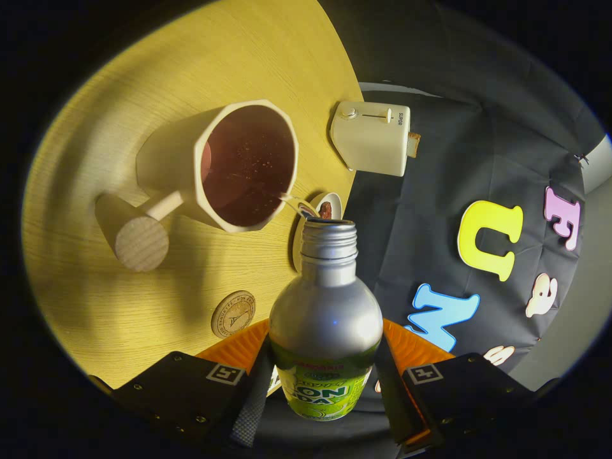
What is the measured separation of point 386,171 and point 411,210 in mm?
263

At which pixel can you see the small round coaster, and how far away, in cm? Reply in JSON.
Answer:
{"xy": [232, 313], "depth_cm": 26.6}

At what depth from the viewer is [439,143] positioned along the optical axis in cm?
64.8

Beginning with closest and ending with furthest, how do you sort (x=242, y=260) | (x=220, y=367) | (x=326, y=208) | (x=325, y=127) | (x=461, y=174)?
(x=220, y=367), (x=242, y=260), (x=325, y=127), (x=326, y=208), (x=461, y=174)

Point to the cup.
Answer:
(234, 166)

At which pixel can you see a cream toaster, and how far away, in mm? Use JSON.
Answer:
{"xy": [372, 137], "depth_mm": 348}

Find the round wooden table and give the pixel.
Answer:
(126,128)

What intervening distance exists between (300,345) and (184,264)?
6.41 inches

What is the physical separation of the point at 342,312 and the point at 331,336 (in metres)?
0.014

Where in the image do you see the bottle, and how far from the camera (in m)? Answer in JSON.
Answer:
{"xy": [326, 318], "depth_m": 0.087}

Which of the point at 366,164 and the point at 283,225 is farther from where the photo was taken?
the point at 366,164

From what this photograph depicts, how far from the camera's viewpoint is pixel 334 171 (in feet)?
1.610

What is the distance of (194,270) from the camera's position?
0.661ft

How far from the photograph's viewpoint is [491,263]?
1.814 feet

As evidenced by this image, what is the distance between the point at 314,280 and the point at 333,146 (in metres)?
0.434

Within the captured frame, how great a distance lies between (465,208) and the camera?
0.608 metres

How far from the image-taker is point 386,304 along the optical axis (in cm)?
67.5

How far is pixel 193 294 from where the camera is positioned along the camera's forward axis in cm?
20.3

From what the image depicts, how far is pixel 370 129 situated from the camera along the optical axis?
342 mm

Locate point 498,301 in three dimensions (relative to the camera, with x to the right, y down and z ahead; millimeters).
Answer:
(760, 325, 517)

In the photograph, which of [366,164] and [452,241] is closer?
[366,164]

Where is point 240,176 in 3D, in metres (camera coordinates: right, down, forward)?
(-0.052, -0.047, 0.154)
